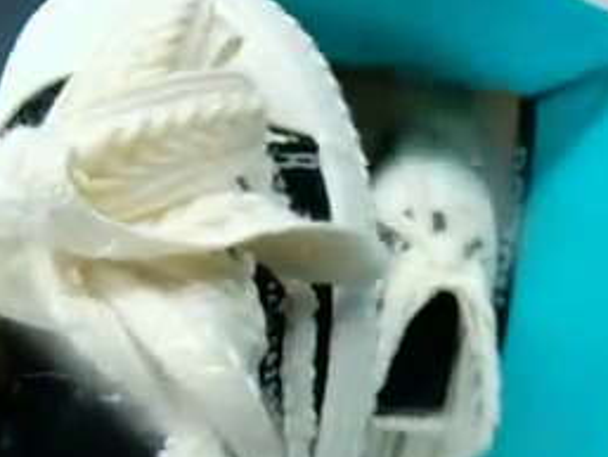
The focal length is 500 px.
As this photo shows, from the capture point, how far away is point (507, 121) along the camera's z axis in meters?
0.351

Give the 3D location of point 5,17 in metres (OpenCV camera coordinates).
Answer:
(-0.240, -0.194, 0.343)

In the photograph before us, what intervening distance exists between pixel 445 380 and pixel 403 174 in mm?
129

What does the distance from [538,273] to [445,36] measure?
161 mm

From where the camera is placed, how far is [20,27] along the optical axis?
13.57 inches

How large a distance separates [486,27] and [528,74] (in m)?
0.071

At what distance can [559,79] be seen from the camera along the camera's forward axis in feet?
0.969

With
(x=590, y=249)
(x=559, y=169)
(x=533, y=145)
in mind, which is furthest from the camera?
(x=533, y=145)

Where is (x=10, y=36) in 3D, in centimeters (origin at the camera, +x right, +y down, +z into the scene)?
(-23.2, -17.3, 34.3)

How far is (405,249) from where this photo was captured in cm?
28.5

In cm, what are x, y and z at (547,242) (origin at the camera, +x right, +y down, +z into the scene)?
(15.9, 0.2, 30.3)

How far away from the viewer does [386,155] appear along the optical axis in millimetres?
328

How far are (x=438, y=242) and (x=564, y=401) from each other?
0.122m

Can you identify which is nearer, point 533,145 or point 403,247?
point 403,247

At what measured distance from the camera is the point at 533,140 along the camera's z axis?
1.097 feet

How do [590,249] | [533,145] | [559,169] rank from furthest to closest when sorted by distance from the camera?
1. [533,145]
2. [559,169]
3. [590,249]

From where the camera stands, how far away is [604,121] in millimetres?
260

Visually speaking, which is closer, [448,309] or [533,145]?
[448,309]

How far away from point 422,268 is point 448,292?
1.11 inches

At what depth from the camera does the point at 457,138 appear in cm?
33.3

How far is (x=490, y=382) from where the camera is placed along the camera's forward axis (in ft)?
0.831

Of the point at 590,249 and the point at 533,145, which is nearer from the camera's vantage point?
the point at 590,249

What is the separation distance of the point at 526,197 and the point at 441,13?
0.152 meters
